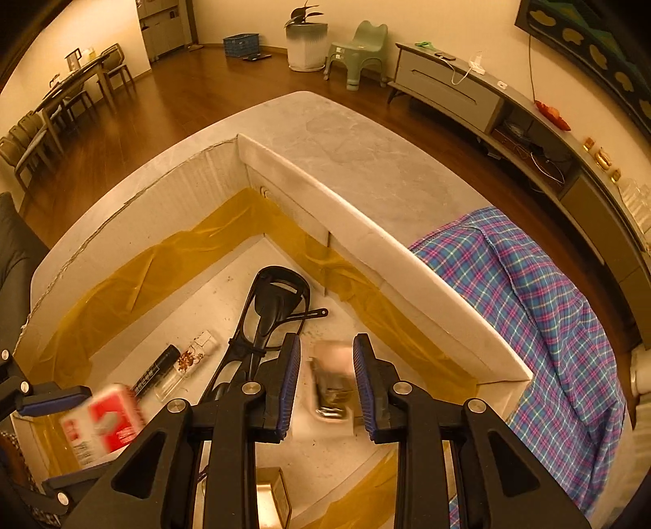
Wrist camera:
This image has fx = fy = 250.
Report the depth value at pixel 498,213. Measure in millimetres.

278

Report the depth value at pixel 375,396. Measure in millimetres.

76

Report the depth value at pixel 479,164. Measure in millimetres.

1038

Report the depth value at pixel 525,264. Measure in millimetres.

207

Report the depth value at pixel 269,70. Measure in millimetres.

1574

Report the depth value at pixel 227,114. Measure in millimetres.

1205

